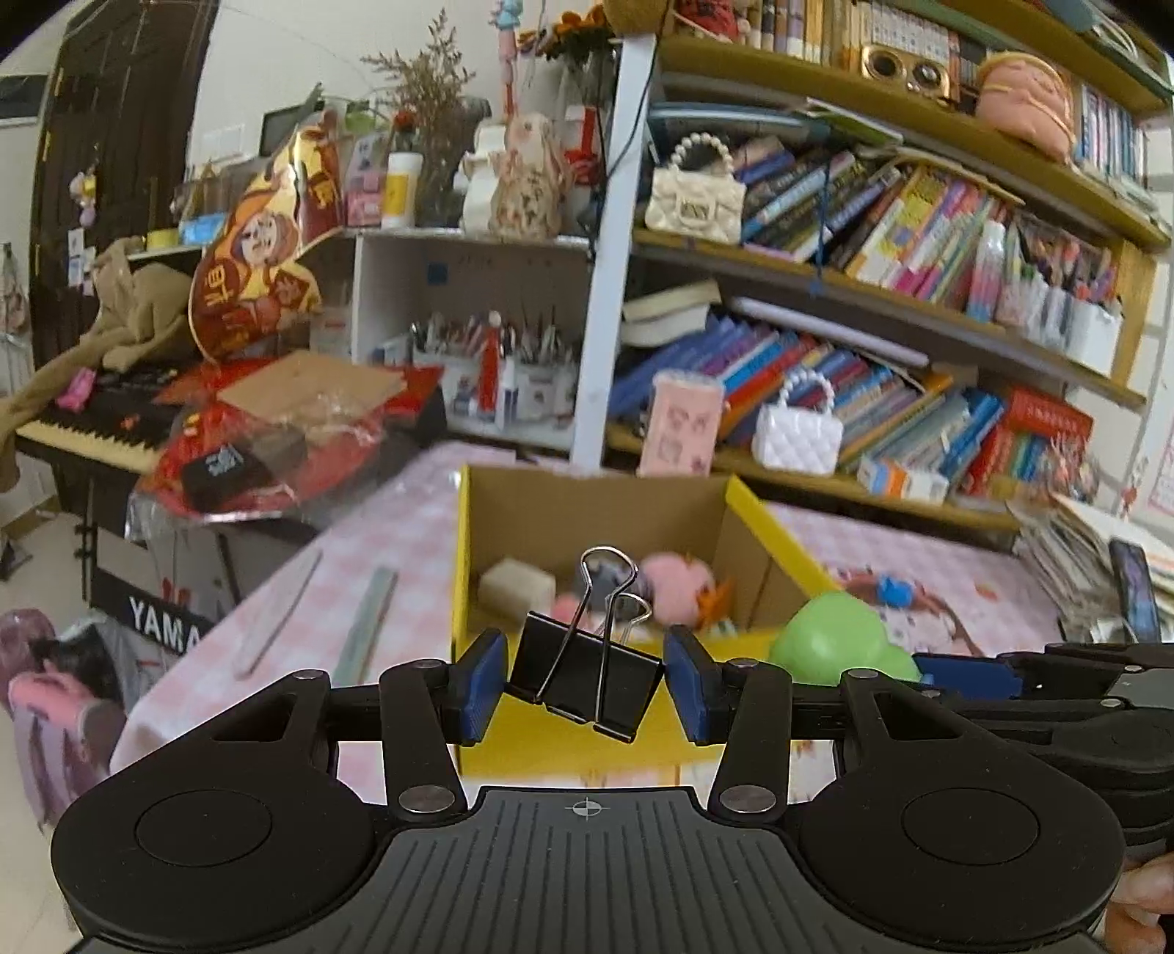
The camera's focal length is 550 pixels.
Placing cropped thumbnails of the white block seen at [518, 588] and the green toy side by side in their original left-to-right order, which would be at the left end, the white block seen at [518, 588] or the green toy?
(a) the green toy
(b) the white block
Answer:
(b) the white block
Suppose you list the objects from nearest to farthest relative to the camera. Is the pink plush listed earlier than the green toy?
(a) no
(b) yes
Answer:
(a) no
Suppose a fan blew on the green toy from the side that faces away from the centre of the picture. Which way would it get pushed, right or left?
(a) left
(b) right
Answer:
(a) left
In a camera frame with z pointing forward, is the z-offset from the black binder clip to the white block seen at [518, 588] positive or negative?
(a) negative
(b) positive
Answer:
(b) positive
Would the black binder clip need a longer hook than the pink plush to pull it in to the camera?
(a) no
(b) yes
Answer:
(a) no
